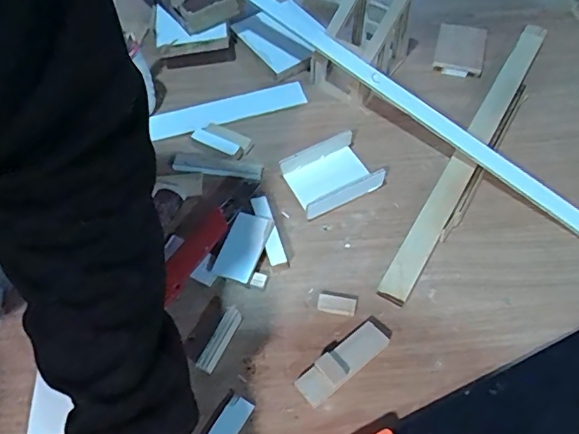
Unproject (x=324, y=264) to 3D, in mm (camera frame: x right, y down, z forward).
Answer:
(38, 52, 555)

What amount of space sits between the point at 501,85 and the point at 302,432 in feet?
2.400

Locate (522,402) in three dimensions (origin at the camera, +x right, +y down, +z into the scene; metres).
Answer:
(0.214, 0.170, 0.464)

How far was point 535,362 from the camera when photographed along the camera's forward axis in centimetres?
48.6

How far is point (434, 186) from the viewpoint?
611 mm

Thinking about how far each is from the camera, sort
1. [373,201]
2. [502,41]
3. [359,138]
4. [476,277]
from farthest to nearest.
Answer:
[502,41] > [359,138] > [373,201] > [476,277]

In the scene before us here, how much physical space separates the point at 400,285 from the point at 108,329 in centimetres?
29.4

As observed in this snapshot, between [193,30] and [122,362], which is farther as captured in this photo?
[193,30]

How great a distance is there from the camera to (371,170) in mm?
623

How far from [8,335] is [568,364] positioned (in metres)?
0.557

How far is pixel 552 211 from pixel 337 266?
0.255 meters

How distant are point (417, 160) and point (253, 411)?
0.359 metres

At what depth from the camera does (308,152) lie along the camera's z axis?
0.615m

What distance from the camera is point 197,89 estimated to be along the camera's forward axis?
0.723 metres

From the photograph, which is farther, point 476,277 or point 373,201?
point 373,201

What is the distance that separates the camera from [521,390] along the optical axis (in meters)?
0.471

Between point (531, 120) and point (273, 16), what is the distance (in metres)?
0.369

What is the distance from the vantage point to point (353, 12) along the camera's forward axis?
0.758m

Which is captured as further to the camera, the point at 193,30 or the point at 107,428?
the point at 193,30

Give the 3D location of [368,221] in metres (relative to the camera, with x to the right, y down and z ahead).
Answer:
(0.091, 0.005, 0.583)

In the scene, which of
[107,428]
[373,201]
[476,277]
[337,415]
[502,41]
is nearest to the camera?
[107,428]

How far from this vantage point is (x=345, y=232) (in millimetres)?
577

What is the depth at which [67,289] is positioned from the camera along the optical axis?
32.5 centimetres
